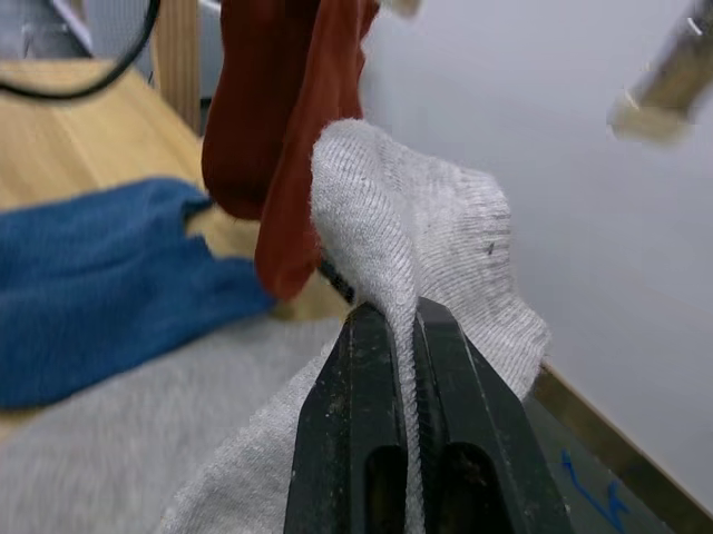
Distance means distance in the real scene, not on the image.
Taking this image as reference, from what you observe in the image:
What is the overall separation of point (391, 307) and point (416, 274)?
14 millimetres

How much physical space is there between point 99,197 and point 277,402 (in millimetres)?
297

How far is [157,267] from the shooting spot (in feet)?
0.93

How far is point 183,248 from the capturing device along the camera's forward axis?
0.988 feet

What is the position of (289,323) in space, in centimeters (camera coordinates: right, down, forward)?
(-4.5, 3.9, 28.8)

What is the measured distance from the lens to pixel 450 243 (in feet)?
0.37

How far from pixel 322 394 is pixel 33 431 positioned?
0.21 meters

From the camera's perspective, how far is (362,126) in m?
0.12

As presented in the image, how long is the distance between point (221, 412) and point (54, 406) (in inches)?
3.21

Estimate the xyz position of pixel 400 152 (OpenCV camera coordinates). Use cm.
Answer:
(1.2, -3.2, 12.6)

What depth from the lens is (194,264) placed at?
0.29 m

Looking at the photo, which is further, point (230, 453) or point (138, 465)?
point (138, 465)

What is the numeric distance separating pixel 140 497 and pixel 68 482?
3.2cm

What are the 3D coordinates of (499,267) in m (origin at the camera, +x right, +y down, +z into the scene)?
(0.038, 0.001, 0.117)

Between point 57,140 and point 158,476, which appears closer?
point 158,476

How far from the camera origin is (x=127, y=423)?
21.8 centimetres

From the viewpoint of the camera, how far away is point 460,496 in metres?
0.06

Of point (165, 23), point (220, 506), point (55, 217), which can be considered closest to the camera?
point (220, 506)

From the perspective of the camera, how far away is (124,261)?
284 mm

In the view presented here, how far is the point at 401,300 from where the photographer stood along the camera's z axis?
87mm

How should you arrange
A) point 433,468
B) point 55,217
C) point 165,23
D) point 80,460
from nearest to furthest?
point 433,468, point 80,460, point 55,217, point 165,23

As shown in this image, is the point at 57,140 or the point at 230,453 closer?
the point at 230,453
